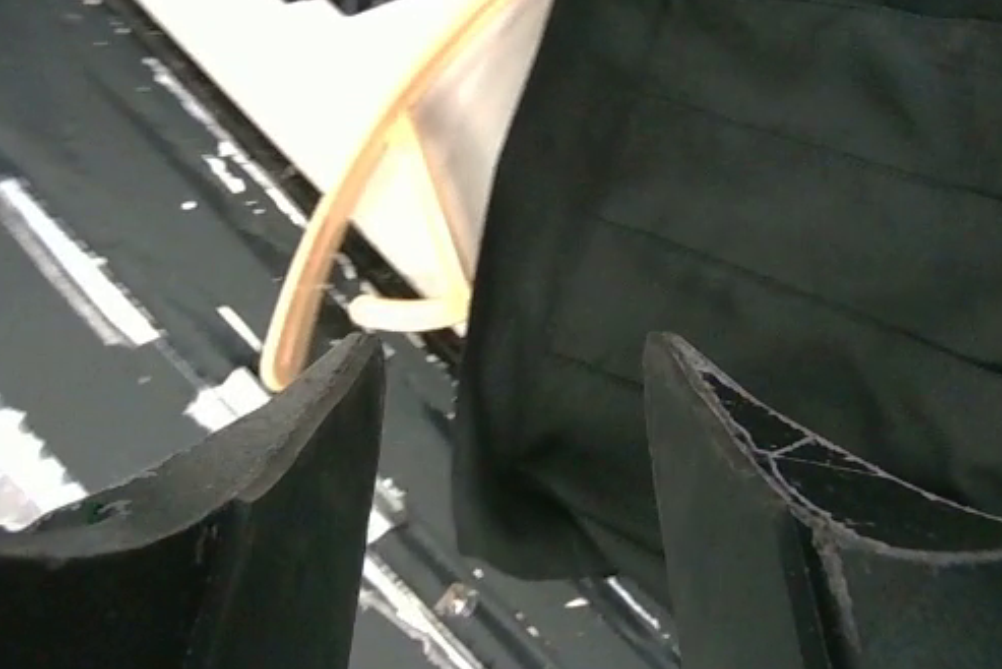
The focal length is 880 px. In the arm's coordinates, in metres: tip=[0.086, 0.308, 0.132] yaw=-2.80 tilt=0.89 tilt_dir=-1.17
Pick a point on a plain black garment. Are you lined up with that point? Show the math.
Plain black garment: pixel (946, 145)
Where the gripper would land if lowered straight down: (540, 311)
Gap right in the image ~ 0.109 m
Gap up in the image ~ 0.045 m
Image right, in the arm's axes = (cos(yaw), sin(yaw)) = (cos(-2.80), sin(-2.80)) = (-0.942, -0.335)
Image up, in the arm's axes = (-sin(yaw), cos(yaw)) = (0.335, -0.942)
Move = gap right * image right + gap up * image up = 0.109 * (-0.942, -0.335) + 0.045 * (0.335, -0.942) = (-0.088, -0.079) m
Goal = tip + move = (0.086, 0.308) + (-0.088, -0.079) = (-0.002, 0.229) m
Distance to move = sqrt((-0.088)**2 + (-0.079)**2) = 0.118 m
Lined up (within 0.02 m)? 0.118 >= 0.02, so no
